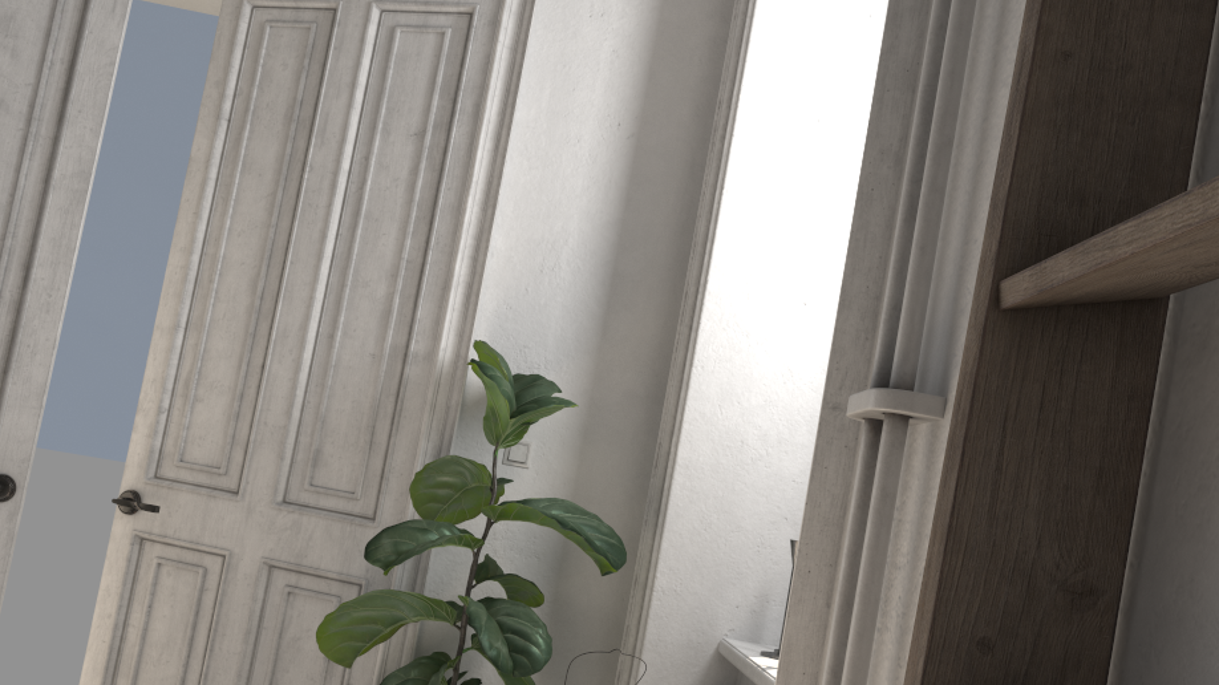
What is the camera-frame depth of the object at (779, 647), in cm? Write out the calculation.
Edge pixels: (798, 540), (766, 657)
Physical span across the view ≈ 29.6 cm
Span in pixels = sqrt((798 - 766)^2 + (657 - 540)^2) = 121 px
Focal length ≈ 1180 px
Depth = focal length * physical span / span in pixels = 1180 * 29.6 / 121 = 288.7 cm
